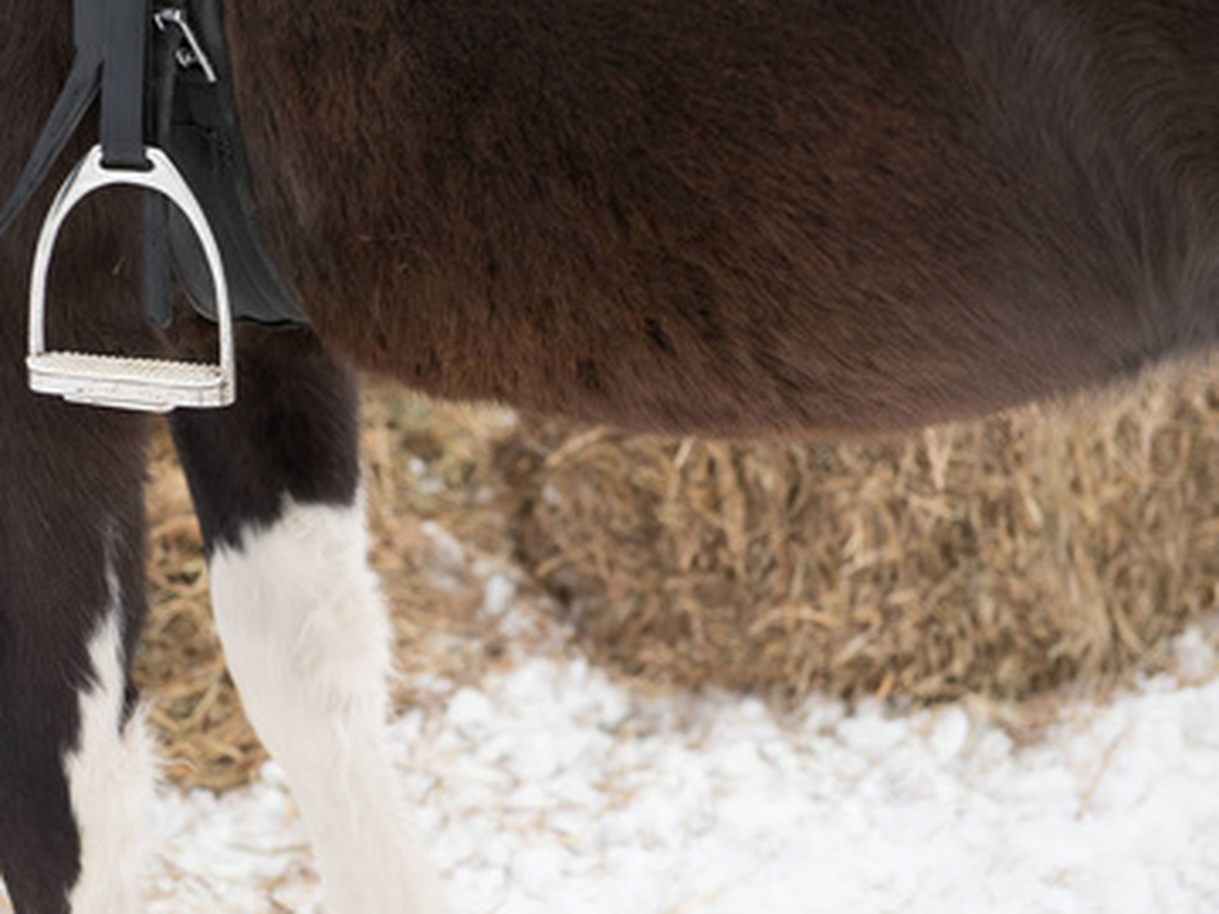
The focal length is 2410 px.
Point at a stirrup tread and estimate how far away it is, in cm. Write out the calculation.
Position in the image: (130, 380)
Endpoints: (28, 370), (228, 390)
Apparent size = sqrt((228 - 28)^2 + (390 - 370)^2) = 201 px
True size ≈ 12.1 cm
Depth = focal length * true size / apparent size = 2410 * 12.1 / 201 = 145.1 cm
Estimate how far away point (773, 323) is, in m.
1.331
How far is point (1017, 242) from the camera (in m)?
1.257
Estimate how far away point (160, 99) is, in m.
1.420
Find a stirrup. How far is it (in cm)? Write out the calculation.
Position in the image: (130, 370)
Endpoints: (99, 150), (143, 411)
Apparent size = sqrt((143 - 99)^2 + (411 - 150)^2) = 265 px
True size ≈ 15.9 cm
Depth = focal length * true size / apparent size = 2410 * 15.9 / 265 = 144.6 cm
